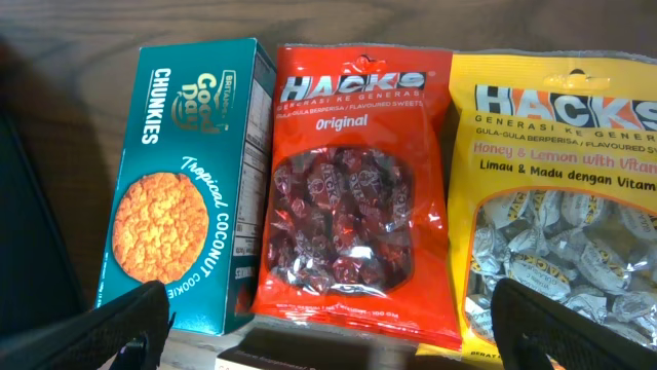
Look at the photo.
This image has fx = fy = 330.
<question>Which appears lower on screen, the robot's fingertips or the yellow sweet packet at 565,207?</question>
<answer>the robot's fingertips</answer>
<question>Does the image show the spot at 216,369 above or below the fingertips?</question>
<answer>below</answer>
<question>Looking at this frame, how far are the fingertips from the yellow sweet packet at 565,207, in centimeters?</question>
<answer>~12.3 cm</answer>
